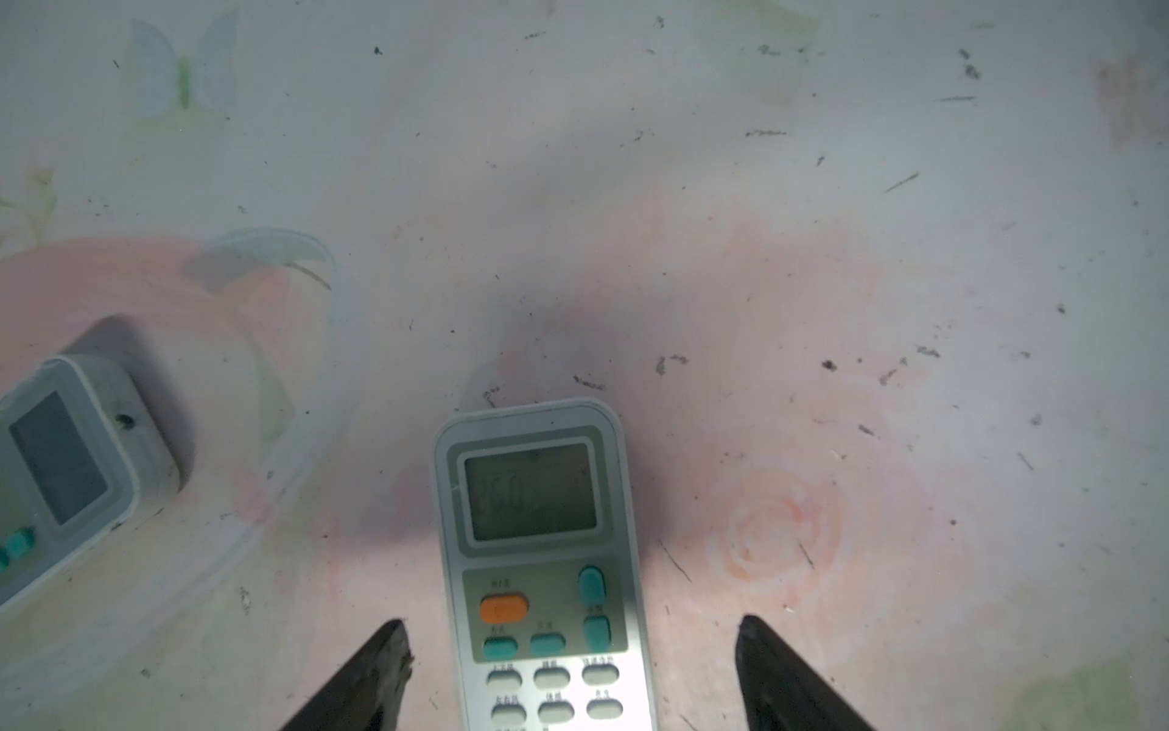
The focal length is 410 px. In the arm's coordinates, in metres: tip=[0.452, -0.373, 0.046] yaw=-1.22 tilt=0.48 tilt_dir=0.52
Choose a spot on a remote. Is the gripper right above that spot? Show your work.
Remote: pixel (537, 494)
Where the gripper would land: (571, 597)
Offset right in the picture ≈ -0.009 m
Offset up in the picture ≈ 0.027 m
Picture right, in the arm's axes = (cos(yaw), sin(yaw)) = (cos(-1.22), sin(-1.22)) = (0.344, -0.939)
Picture up, in the arm's axes = (-sin(yaw), cos(yaw)) = (0.939, 0.344)
Move = offset right · picture right + offset up · picture up = -0.009 · (0.344, -0.939) + 0.027 · (0.939, 0.344) = (0.022, 0.018) m
Target = tip + move = (0.452, -0.373) + (0.022, 0.018) = (0.474, -0.355) m
Distance to move = √(0.022² + 0.018²) = 0.028 m
Lined up (within 0.02 m)? 0.028 ≥ 0.02, so no
